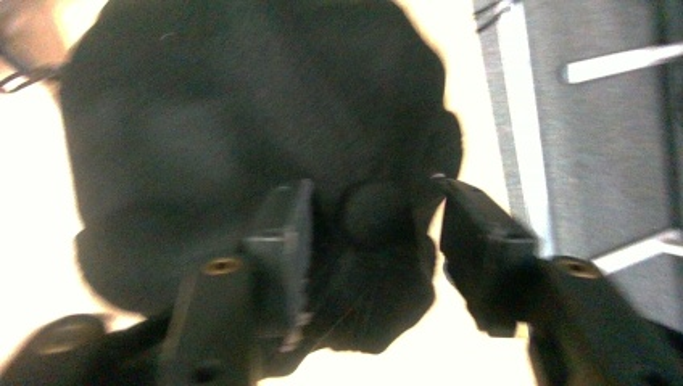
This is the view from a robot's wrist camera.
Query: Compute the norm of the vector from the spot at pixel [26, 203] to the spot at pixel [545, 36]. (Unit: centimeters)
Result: roughly 132 centimeters
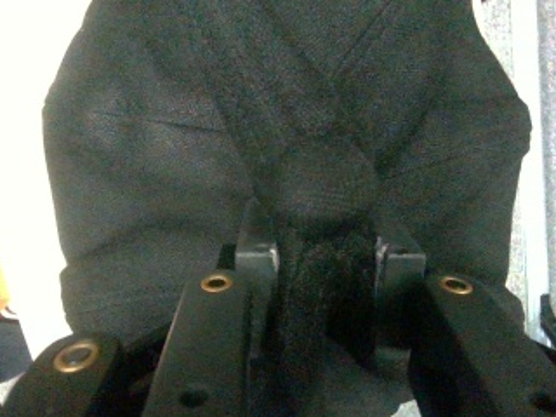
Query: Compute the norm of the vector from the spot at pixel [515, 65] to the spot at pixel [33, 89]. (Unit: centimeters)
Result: roughly 120 centimeters
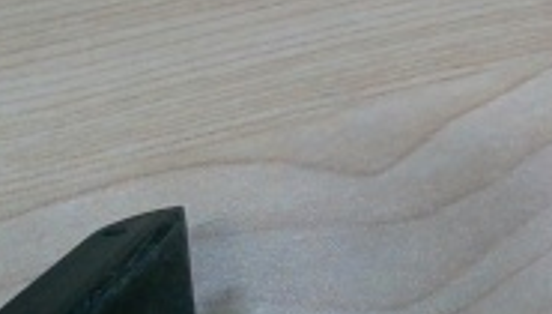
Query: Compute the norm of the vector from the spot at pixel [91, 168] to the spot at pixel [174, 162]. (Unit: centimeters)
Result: roughly 2 centimeters
